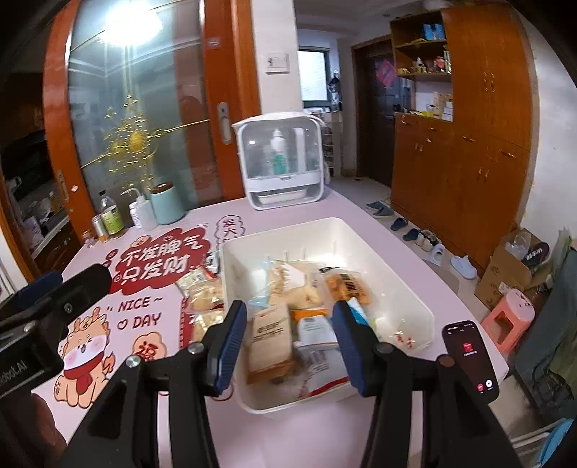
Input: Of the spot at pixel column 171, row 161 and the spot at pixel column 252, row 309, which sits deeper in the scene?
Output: spot at pixel column 171, row 161
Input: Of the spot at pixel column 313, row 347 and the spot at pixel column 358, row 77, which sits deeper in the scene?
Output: spot at pixel column 358, row 77
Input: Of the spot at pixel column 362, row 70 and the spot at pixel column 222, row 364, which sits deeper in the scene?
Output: spot at pixel column 362, row 70
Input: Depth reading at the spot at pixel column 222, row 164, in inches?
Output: 30.3
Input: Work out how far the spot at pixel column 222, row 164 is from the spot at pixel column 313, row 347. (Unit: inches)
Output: 29.6
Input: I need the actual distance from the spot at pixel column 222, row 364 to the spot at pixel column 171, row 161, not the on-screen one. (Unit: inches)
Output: 34.1
